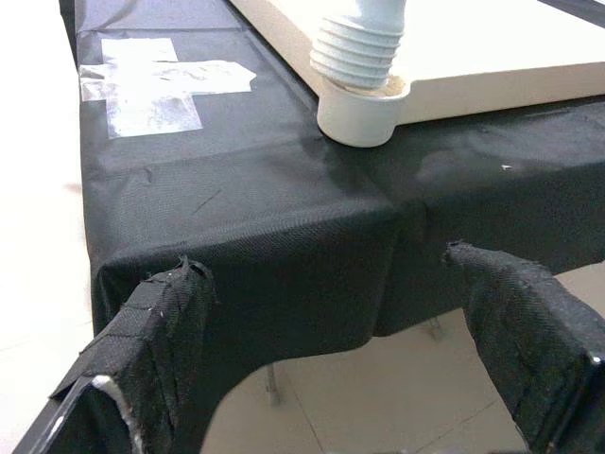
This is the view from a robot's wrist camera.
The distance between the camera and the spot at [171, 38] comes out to 36.6 centimeters.
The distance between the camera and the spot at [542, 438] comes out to 6.9 centimeters.
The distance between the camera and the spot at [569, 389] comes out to 6.1 centimeters.
